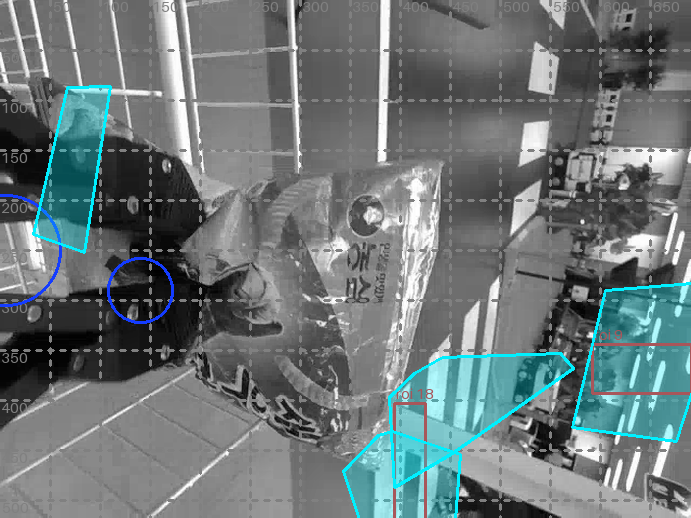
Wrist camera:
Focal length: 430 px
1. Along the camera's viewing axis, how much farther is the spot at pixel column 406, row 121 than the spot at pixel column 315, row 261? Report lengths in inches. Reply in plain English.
Depth difference is 103.3 in.
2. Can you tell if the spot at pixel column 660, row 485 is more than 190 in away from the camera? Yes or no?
no
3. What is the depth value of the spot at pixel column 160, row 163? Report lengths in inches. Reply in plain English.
It's 5.6 in away.
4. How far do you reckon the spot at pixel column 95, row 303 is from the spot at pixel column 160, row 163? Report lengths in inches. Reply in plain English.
My estimate is 2.0 in.
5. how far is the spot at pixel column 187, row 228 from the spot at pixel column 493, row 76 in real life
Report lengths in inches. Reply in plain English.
Roughly 167.9 in in a straight line.
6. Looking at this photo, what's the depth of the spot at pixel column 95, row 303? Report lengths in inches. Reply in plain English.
I'd say 4.7 in.
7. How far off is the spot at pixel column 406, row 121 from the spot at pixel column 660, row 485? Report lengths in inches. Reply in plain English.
I get 94.4 in.
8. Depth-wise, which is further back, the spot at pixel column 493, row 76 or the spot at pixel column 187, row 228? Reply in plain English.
The spot at pixel column 493, row 76 sits farther back.
